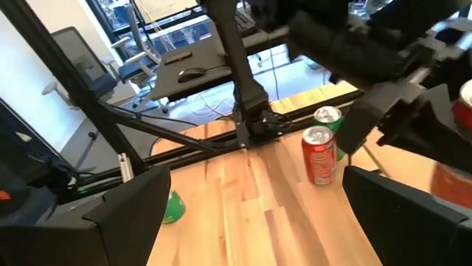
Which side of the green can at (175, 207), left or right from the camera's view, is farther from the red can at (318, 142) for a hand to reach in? Left.
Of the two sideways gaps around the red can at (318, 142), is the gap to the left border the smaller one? No.
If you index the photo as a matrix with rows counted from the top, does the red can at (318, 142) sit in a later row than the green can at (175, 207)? No.
